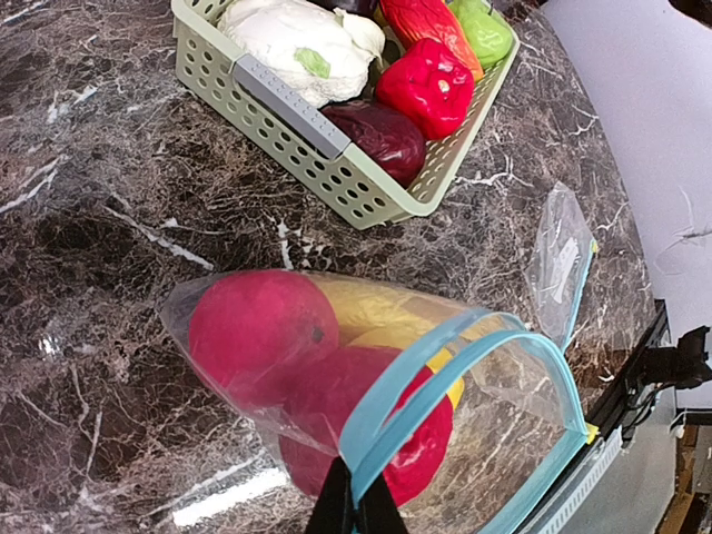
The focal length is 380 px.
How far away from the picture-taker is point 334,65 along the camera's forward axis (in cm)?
21.2

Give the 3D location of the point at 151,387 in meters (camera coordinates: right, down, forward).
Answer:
(-0.123, 0.075, 0.211)

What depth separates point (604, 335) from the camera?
0.460m

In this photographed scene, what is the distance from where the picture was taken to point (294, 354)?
0.550 feet

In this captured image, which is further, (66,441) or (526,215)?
(526,215)

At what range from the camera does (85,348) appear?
0.641 feet

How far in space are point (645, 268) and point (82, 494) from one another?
0.869 m

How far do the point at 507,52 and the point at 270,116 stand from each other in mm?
258

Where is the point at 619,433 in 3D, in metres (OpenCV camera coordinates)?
(0.429, 0.259, 0.456)

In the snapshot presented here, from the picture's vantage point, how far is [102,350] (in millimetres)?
201

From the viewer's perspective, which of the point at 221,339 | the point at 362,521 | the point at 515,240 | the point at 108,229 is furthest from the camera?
the point at 515,240

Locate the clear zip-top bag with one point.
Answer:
(523, 389)

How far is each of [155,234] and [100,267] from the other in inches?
1.68

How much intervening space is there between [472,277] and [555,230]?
150 millimetres

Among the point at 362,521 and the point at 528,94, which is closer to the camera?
the point at 362,521

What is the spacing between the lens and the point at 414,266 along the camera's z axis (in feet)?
1.038

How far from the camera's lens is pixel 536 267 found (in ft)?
1.277

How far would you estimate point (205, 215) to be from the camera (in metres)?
0.245
